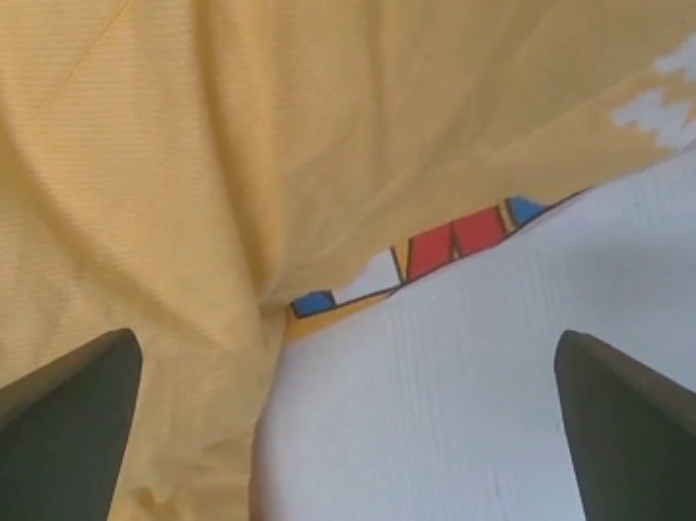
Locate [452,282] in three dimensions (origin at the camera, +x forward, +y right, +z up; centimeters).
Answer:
(40.1, 5.5, -1.2)

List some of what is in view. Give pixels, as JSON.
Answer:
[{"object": "pillowcase", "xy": [308, 16]}]

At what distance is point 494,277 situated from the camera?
1.282ft

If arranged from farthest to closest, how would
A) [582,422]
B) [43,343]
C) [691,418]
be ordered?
[43,343] → [582,422] → [691,418]

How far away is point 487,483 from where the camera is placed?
398 mm

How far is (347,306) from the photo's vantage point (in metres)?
0.421

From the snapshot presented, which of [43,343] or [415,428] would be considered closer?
[43,343]

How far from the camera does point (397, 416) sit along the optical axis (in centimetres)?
41.8

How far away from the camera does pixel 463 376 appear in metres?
0.400

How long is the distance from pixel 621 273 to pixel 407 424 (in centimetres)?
14.0

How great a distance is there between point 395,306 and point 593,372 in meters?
0.287

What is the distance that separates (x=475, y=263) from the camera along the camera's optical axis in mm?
395

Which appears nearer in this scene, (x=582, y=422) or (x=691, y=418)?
(x=691, y=418)

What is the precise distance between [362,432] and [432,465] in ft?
0.143

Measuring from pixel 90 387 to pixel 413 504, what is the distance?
324 millimetres

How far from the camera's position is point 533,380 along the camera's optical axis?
38.4 centimetres

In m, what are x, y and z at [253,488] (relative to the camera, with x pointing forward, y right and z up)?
(0.462, -0.057, -0.139)

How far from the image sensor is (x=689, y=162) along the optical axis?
0.347m
